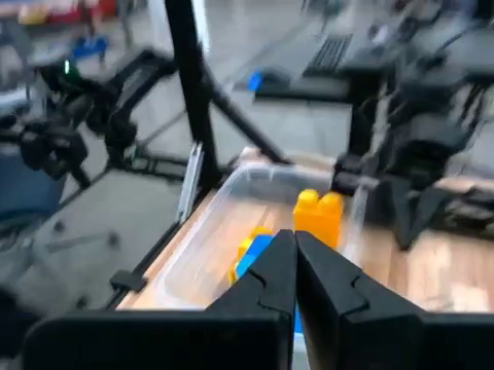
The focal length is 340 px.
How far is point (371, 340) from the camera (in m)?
0.05
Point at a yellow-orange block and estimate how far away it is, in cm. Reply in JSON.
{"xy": [317, 211], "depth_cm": 46.0}
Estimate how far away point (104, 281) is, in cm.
157.3
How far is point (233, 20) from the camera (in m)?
5.10
